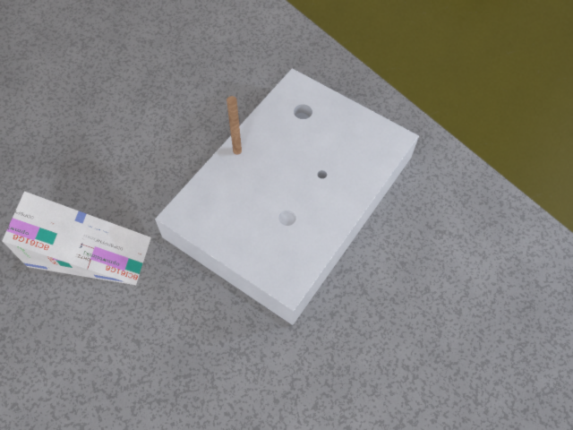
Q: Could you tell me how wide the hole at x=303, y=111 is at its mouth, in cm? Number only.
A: 1.7
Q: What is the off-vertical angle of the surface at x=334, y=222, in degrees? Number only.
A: 90
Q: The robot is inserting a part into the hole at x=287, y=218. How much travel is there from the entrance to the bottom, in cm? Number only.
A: 0.3
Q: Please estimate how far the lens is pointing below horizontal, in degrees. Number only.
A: 62
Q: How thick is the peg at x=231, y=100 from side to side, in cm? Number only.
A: 0.8
